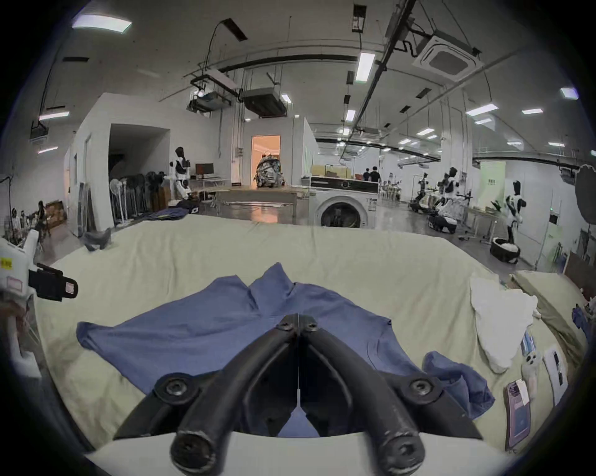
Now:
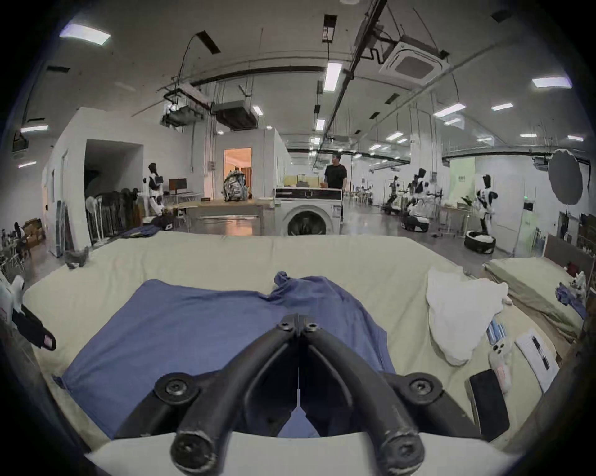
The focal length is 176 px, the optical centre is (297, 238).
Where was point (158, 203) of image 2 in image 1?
[185, 186]
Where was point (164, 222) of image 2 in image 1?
[190, 206]
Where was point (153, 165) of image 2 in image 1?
[180, 149]
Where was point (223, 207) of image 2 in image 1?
[255, 192]
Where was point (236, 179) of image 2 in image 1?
[270, 165]
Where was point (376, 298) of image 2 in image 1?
[427, 300]
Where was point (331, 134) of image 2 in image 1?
[361, 125]
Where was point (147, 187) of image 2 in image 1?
[174, 170]
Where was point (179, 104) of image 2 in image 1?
[206, 90]
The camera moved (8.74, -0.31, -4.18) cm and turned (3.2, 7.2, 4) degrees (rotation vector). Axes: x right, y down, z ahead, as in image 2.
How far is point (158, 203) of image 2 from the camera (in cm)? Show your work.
Match in image 1: (185, 186)
Lens distortion: too large to triangulate
Depth by eye ≈ 305.3 cm
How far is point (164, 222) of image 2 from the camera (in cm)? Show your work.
Match in image 1: (190, 206)
Lens distortion: too large to triangulate
Depth by eye ≈ 308.3 cm
